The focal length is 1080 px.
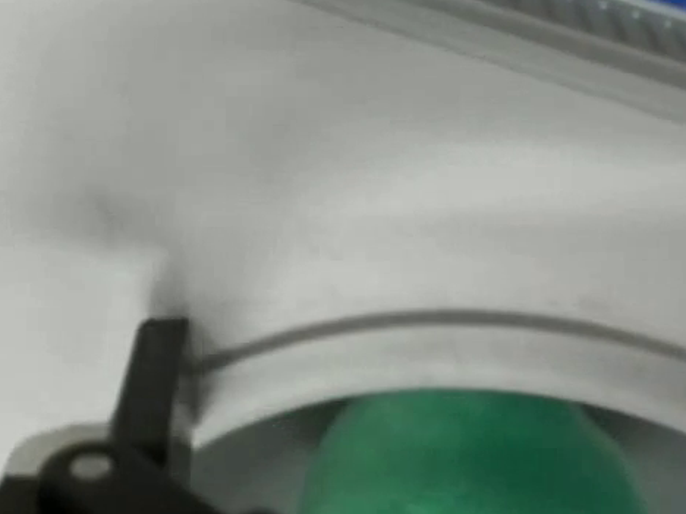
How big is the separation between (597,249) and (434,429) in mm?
50

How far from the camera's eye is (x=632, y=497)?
0.177 m

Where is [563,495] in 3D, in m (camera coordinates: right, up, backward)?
(0.035, -0.038, -0.173)

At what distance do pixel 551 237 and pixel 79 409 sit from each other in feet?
0.252

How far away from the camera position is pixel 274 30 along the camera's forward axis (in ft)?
0.428

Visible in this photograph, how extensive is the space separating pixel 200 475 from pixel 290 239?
50mm

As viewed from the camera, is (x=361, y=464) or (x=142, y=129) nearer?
(x=142, y=129)

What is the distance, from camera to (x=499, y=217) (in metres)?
0.138

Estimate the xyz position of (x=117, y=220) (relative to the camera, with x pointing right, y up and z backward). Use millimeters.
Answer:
(-31, 5, -147)

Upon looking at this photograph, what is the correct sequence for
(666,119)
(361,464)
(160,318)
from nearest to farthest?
(666,119), (160,318), (361,464)

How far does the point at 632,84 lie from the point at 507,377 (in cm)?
4.1

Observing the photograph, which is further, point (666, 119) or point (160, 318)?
point (160, 318)

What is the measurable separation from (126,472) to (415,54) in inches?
2.33

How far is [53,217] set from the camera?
0.148 metres

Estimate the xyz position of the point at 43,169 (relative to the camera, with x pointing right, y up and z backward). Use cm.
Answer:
(-4.1, 1.2, -14.5)

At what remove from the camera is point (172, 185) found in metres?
0.143

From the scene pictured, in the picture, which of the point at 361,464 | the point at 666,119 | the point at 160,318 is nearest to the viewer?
the point at 666,119

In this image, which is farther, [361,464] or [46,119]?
[361,464]

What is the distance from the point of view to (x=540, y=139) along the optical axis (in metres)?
0.132

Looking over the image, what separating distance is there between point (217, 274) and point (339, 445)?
1.93 inches

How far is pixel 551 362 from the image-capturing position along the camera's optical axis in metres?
0.144

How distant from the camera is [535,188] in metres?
0.135

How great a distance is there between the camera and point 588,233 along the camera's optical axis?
13.7 cm
